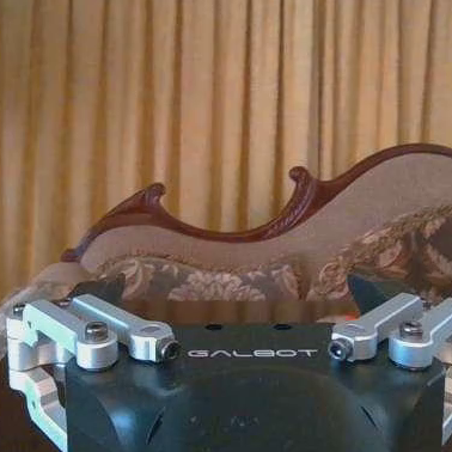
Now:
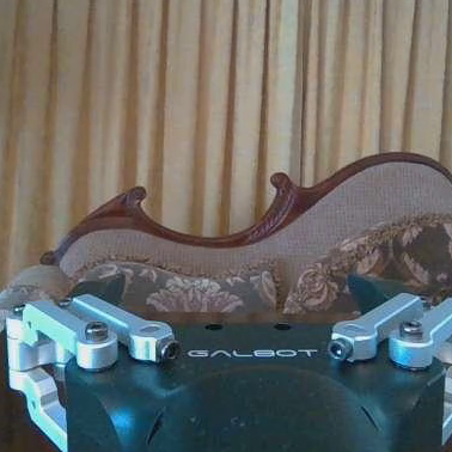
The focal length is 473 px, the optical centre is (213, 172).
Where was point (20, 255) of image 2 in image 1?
[42, 253]
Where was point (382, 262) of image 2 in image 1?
[404, 254]
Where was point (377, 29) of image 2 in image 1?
[393, 20]
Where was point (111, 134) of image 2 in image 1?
[128, 132]
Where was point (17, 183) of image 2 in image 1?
[36, 183]
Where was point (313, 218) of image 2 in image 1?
[333, 211]
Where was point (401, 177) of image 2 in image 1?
[421, 168]
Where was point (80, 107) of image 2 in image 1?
[97, 105]
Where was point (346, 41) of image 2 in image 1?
[362, 33]
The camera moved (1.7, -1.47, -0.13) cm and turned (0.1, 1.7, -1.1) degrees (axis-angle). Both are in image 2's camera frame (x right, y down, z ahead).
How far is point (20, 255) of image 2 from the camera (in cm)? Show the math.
Match in image 1: (42, 253)
Lens distortion: small
Without the rotation = (42, 253) rotated by (-0.1, -1.7, 1.1) degrees = (24, 251)
Parallax in x = 24 - 20 = 4 px, too small to triangulate
Depth by eye ≈ 228.1 cm
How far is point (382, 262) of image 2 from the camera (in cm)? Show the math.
Match in image 1: (404, 254)
Lens distortion: small
Without the rotation = (404, 254) rotated by (-0.1, -1.7, 1.1) degrees = (386, 257)
Parallax in y = 257 - 262 = -5 px, too small to triangulate
Depth by eye ≈ 160.7 cm
